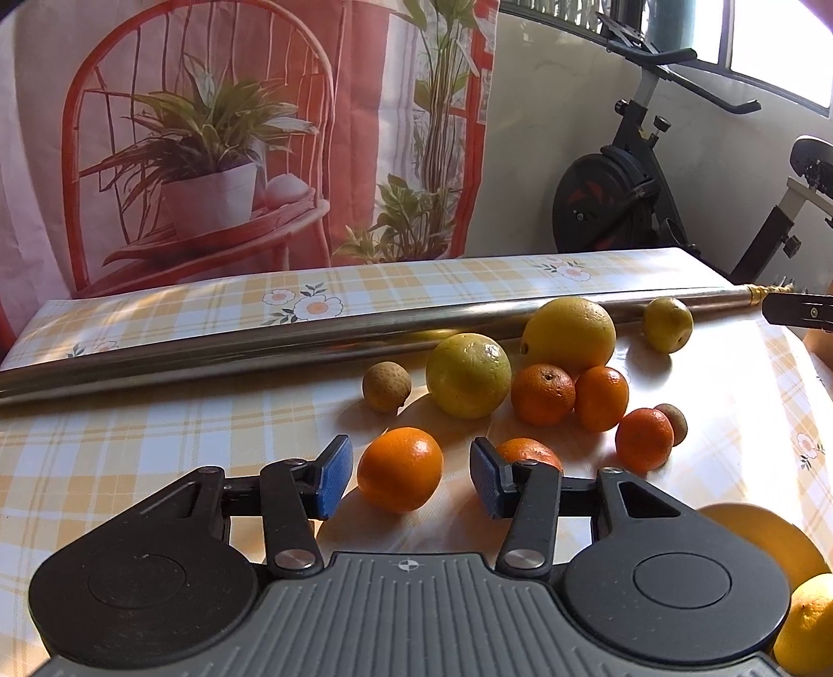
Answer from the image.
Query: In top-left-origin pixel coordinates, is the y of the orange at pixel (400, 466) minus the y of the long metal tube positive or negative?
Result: positive
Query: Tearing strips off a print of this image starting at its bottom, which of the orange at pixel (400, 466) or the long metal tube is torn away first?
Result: the orange
